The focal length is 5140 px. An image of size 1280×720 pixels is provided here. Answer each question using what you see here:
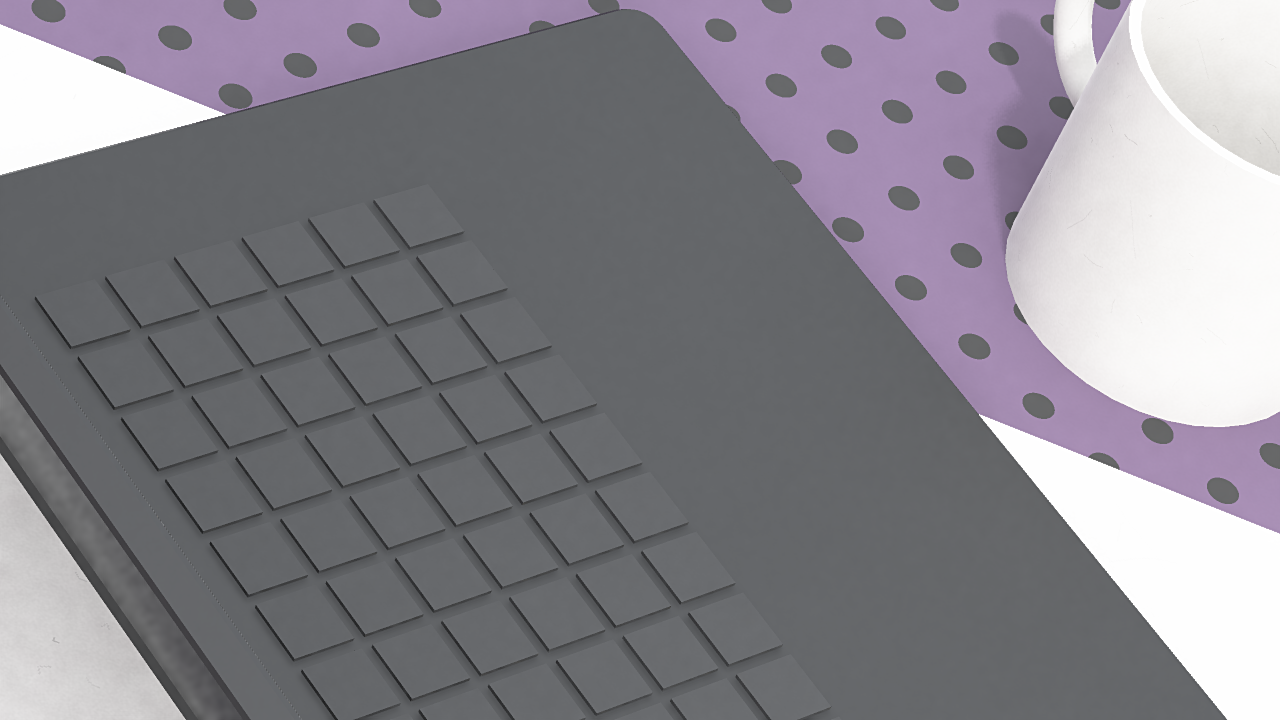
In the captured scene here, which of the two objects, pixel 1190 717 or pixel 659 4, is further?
pixel 659 4

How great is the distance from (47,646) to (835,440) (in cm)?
20.6

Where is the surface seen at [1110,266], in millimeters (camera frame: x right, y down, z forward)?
(114, -23, 1247)

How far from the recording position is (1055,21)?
1.310 meters

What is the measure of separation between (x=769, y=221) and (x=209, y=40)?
143mm

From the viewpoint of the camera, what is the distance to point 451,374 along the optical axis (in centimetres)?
118.2

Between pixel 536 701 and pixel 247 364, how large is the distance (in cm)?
10.8

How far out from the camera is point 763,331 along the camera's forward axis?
122.6cm

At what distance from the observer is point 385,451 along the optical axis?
115.9 cm

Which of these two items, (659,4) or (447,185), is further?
(659,4)

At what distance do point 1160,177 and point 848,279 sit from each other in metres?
0.081

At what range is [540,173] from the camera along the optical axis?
1.238 metres

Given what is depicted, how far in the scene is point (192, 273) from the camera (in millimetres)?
1177

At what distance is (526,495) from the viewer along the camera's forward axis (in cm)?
116.3

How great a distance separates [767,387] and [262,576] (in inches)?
5.93

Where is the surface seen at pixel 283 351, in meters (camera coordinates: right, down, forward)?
(-0.081, -0.002, 1.170)

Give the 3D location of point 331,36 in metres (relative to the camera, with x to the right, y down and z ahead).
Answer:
(-0.076, -0.080, 1.266)

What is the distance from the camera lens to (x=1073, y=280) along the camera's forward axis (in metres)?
1.258

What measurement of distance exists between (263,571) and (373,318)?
0.088 metres

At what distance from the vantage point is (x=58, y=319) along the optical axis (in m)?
1.154
